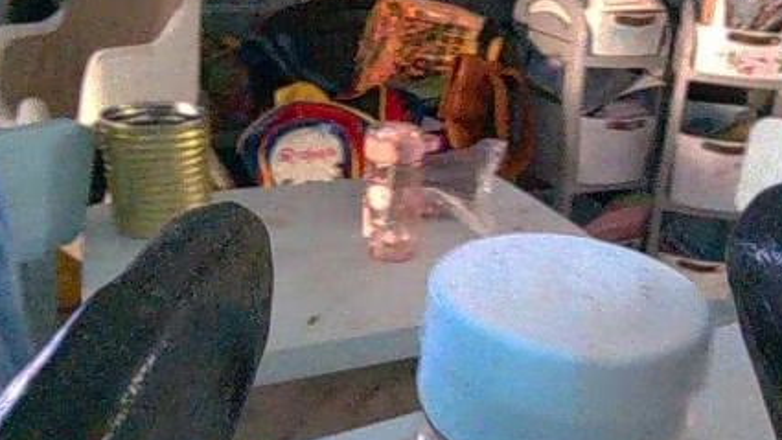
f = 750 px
Looking at the small bottle at pixel (394, 148), how wide is it (centimeters)? A rough figure will do. Answer in JSON.
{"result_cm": 8}
wondering how long the small bottle at pixel (394, 148) is
Answer in centimeters. A rough figure will do. Answer in JSON.
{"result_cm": 19}
distance camera the small bottle at pixel (394, 148)
Answer in centimeters. A rough figure will do. Answer in JSON.
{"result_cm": 97}
Now find how far the small bottle at pixel (394, 148) is from the white cap at pixel (562, 365). Answer in centimeters. A rough figure will do. Answer in JSON.
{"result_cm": 91}
